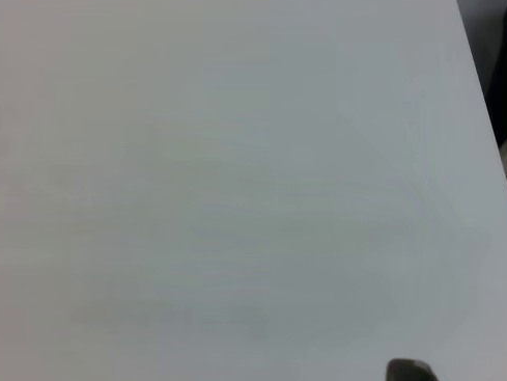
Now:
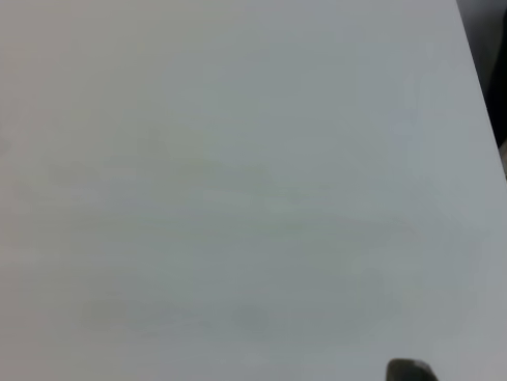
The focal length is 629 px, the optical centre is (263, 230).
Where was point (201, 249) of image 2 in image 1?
[201, 249]
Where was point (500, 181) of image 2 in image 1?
[500, 182]
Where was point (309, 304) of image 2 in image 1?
[309, 304]
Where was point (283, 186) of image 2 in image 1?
[283, 186]
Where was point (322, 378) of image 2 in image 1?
[322, 378]
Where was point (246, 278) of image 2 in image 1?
[245, 278]
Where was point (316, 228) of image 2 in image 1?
[316, 228]
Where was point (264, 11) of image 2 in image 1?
[264, 11]
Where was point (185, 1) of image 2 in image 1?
[185, 1]
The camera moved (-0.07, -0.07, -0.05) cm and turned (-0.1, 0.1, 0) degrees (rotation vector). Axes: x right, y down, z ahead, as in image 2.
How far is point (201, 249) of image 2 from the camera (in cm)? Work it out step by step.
In image 1: (201, 249)
Lens distortion: small
With the camera's turn undone = (201, 249) rotated by (0.1, -0.1, 0) degrees = (200, 248)
Parallax in x = 200 - 201 = -1 px, too small to triangulate
Estimated depth ~ 53.1 cm
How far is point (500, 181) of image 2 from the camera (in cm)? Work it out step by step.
In image 1: (500, 182)
Lens distortion: small
With the camera's turn undone = (500, 182) rotated by (0.1, -0.1, 0) degrees = (499, 181)
Parallax in x = 499 - 500 = -1 px, too small to triangulate
Estimated depth ~ 59.1 cm
